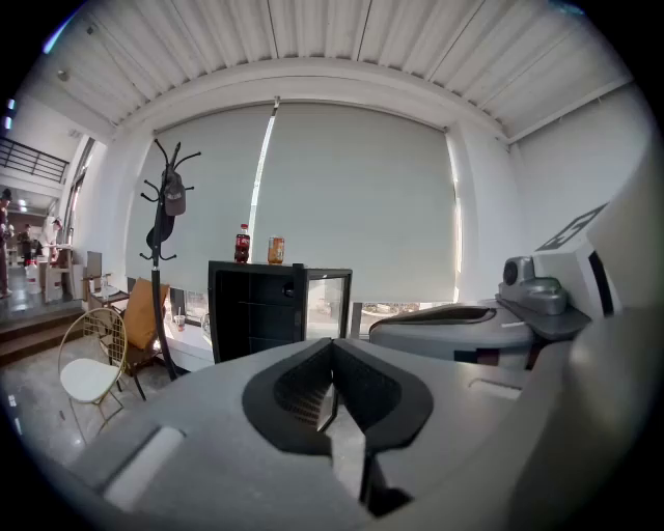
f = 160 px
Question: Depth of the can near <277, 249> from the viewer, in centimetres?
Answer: Depth: 60.8 cm.

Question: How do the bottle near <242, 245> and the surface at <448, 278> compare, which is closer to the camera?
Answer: It looks like the bottle near <242, 245> is nearer.

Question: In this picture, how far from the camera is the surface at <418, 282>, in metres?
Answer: 1.196 m or so.

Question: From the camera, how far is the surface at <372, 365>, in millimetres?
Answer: Somewhere near 65 mm.

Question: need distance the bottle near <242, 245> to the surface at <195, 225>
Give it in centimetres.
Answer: Around 93.1 cm, point to point.

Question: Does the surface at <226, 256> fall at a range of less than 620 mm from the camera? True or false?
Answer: False

